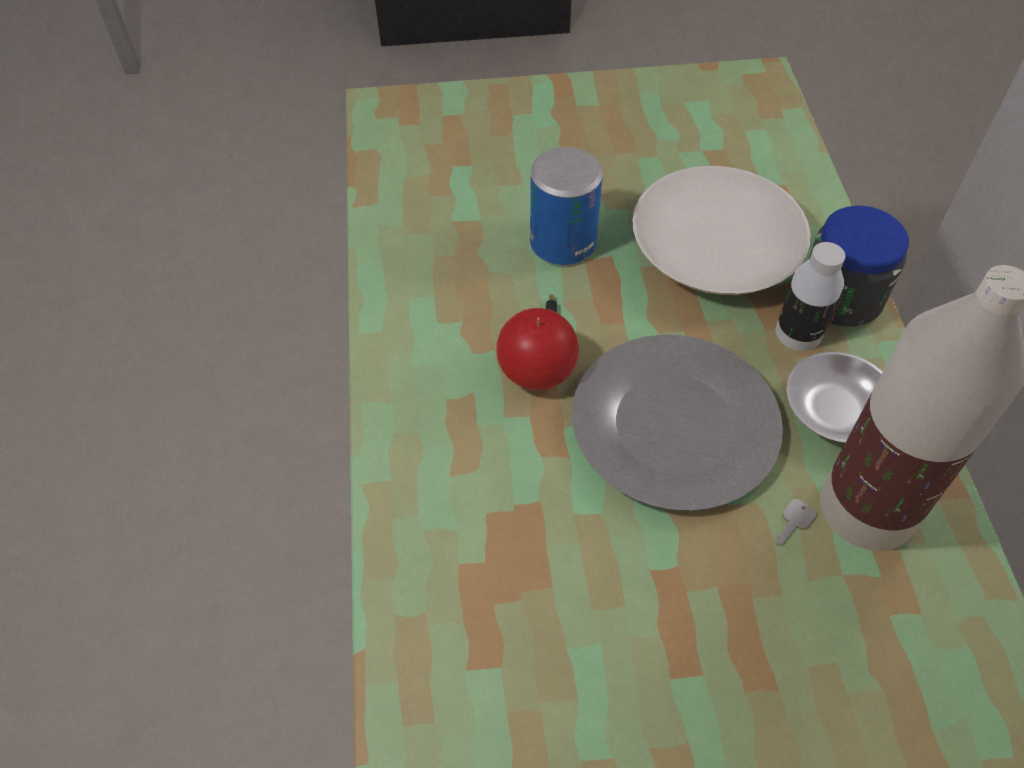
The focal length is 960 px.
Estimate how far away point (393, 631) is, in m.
0.82
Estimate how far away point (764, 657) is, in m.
0.80
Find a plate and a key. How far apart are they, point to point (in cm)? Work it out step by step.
Plate: at (677, 422), depth: about 93.2 cm
Key: at (796, 518), depth: about 87.3 cm
Gap across the image: about 13.0 cm
Depth gap = 93.2 - 87.3 = 5.9 cm
Straight-line distance = sqrt(gap across the image^2 + depth gap^2) = sqrt(13.0^2 + 5.9^2) = 14.3 cm
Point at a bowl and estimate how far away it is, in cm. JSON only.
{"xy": [721, 230], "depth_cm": 108.0}
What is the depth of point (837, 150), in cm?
237.1
